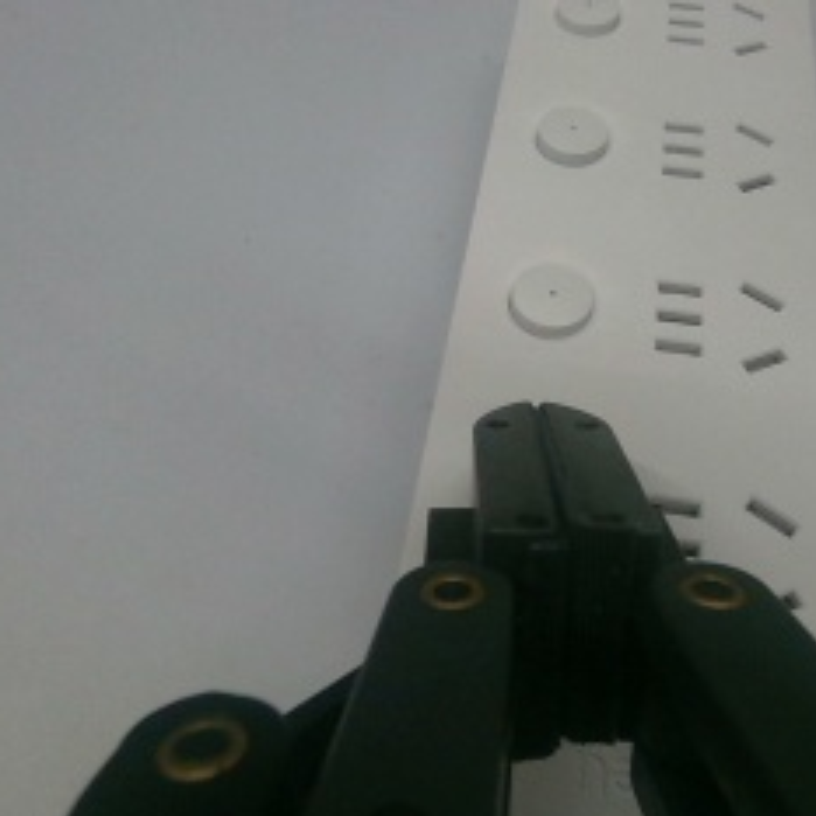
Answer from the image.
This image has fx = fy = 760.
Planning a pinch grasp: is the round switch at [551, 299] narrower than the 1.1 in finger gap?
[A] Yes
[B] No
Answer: A
